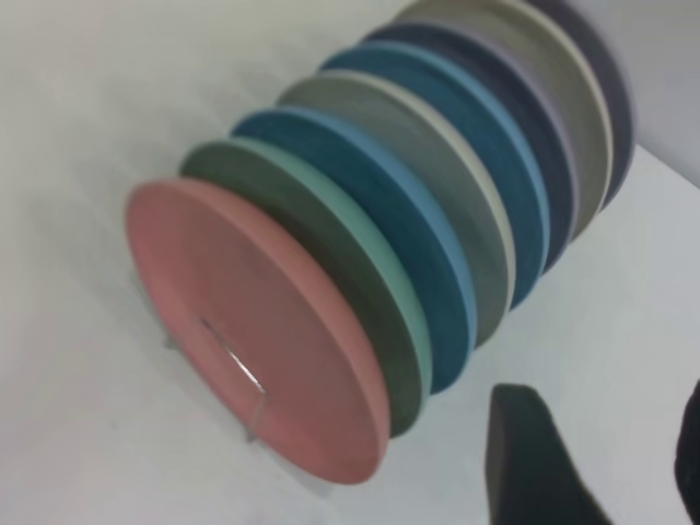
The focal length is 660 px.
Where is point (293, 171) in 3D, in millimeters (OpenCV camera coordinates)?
(-23, -45, 305)

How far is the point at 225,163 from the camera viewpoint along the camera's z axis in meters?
0.328

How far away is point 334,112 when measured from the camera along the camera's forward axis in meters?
0.341

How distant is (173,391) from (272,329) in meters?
0.140

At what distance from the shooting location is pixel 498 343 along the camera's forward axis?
53.7cm

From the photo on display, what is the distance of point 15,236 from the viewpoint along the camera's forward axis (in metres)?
0.457

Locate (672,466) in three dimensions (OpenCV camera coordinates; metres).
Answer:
(0.266, 0.161, 0.544)

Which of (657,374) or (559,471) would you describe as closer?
(559,471)

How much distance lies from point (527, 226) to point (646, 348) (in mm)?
295

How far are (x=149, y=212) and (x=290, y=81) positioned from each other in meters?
0.247

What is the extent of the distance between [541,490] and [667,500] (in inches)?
20.63

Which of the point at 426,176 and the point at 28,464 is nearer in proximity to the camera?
the point at 426,176

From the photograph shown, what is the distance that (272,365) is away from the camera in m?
0.381

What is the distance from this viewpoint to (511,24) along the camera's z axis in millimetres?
365

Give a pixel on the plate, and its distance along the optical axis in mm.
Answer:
[253, 329], 371 mm

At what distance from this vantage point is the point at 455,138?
322mm

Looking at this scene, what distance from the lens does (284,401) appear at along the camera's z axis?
1.317 feet

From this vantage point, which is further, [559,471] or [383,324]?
[383,324]
